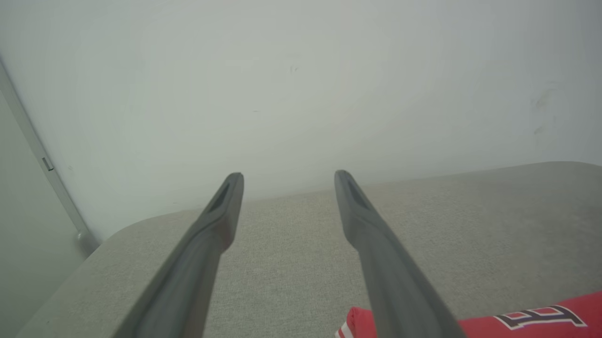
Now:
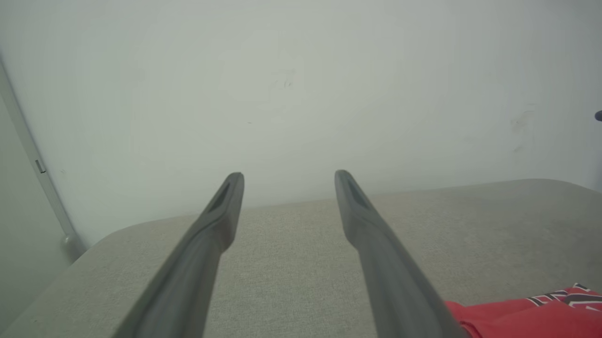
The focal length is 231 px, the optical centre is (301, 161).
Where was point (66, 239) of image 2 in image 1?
[78, 235]
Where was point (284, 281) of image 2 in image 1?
[299, 277]
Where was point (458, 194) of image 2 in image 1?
[477, 180]
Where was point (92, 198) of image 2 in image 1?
[101, 194]
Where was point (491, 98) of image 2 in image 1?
[510, 77]
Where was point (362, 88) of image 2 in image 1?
[373, 71]
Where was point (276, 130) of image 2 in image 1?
[284, 118]
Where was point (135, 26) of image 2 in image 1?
[132, 14]
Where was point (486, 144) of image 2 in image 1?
[504, 127]
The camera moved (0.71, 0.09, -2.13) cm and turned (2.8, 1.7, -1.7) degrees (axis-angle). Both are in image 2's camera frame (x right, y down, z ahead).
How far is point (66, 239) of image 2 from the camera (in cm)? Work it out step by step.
Same point in image 1: (78, 235)
Lens distortion: too large to triangulate
Depth ~ 63.2 cm
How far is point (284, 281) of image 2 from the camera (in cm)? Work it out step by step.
Same point in image 1: (299, 277)
Lens distortion: small
Without the rotation = (299, 277) rotated by (-2.8, -1.7, 1.7) degrees = (288, 291)
Shift in y = 291 - 281 = 10 px
Pixels from centre = 291 - 161 = 130 px
Depth = (focal length * move down - pixels from centre * move ahead) / shift = (231 * 0.09 - 130 * (-2.13)) / 10 = (20.79 - (-276.9)) / 10 = 297.69 / 10 = 29.8 cm
